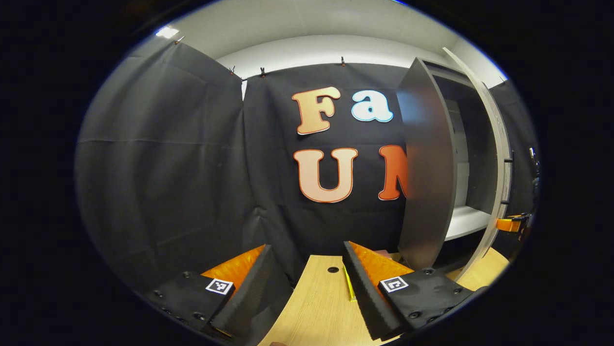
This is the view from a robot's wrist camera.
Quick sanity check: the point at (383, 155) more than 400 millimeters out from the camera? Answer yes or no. yes
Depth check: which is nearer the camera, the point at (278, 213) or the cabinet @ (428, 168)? the cabinet @ (428, 168)
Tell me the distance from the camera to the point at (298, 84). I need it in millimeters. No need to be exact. roughly 890 millimeters
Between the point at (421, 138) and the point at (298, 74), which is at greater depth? the point at (298, 74)
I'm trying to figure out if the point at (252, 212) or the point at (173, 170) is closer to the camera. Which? the point at (173, 170)
